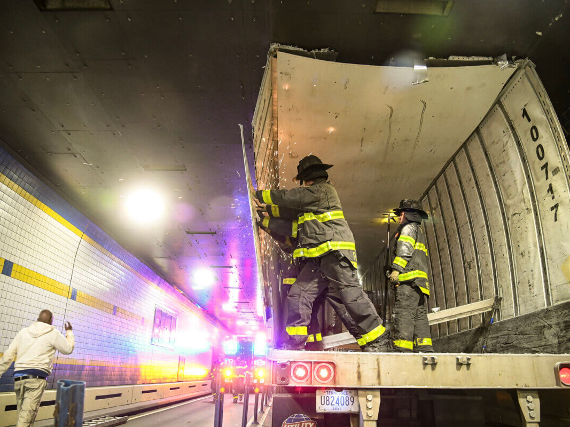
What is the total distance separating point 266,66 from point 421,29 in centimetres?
155

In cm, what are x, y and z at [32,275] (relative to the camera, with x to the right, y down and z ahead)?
(-420, 103, 648)

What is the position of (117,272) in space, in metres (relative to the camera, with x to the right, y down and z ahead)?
(-4.26, 1.51, 9.93)

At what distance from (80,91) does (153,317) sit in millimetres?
9425

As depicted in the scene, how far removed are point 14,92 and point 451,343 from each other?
659 centimetres

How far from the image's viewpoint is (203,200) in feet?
25.0

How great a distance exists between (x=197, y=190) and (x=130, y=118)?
2.17m

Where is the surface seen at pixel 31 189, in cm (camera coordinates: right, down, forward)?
(-421, -40, 649)

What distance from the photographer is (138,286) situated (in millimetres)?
11476

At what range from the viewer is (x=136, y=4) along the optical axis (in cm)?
359

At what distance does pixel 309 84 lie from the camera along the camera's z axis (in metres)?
4.19

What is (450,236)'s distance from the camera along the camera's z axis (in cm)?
567

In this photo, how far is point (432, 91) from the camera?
4237 mm

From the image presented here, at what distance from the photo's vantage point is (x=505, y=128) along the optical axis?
418 centimetres

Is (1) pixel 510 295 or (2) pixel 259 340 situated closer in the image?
(1) pixel 510 295

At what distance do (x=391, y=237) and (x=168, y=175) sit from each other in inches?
173

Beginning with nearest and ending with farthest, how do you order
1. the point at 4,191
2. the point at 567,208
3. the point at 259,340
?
the point at 567,208
the point at 4,191
the point at 259,340

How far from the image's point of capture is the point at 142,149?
5972 mm

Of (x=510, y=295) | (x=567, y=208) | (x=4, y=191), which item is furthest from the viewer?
(x=4, y=191)

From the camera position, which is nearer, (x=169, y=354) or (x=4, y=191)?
(x=4, y=191)

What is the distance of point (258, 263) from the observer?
140 inches

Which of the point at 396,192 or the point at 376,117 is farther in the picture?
the point at 396,192

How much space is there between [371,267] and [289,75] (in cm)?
684
